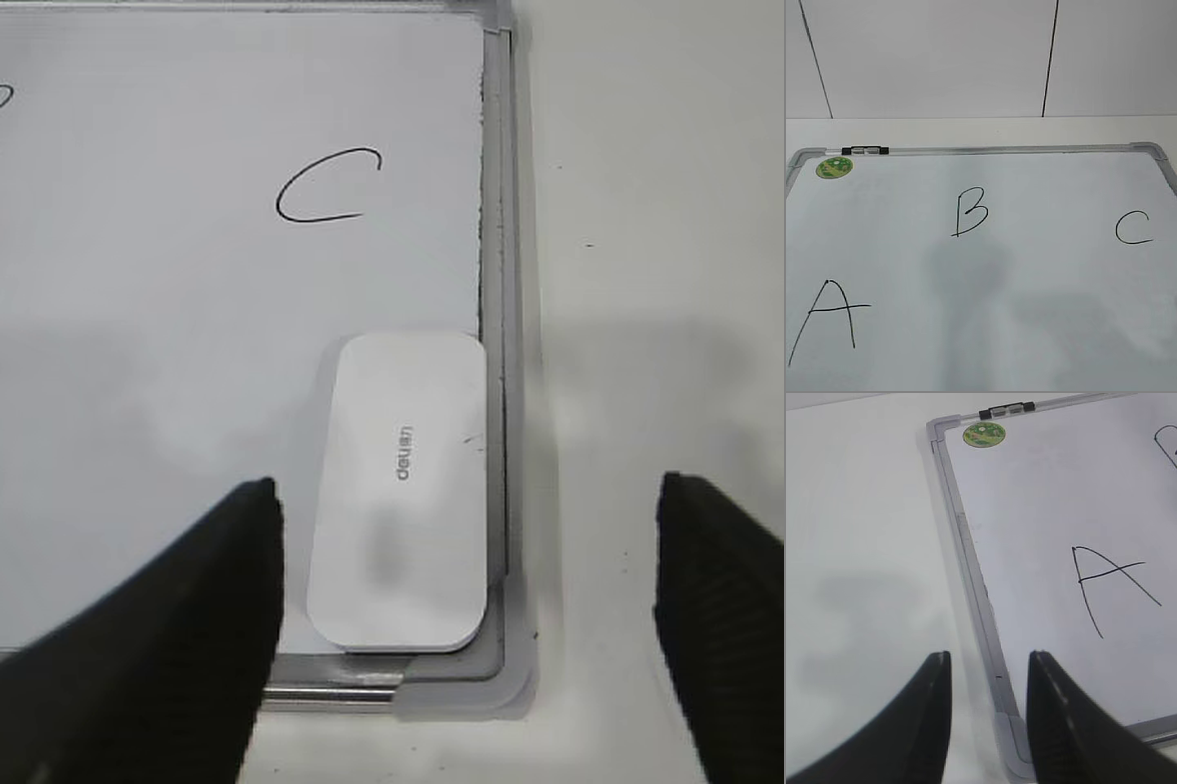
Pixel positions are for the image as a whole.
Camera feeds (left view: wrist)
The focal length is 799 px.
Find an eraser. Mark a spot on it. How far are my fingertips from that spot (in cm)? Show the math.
Where the fingertips would meet: at (466, 530), depth: about 12.1 cm
Eraser: at (401, 487), depth: about 29.0 cm
Forward = object depth - fingertip depth = 29.0 - 12.1 = 16.9 cm
Right of the fingertips: about -2.5 cm
Down from the fingertips: about 2.0 cm
Total distance = sqrt(forward^2 + right^2 + down^2) = sqrt(16.9^2 + (-2.5)^2 + 2.0^2) = 17.2 cm
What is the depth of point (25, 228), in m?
0.416
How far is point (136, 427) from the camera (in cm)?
34.5
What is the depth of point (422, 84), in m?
0.483
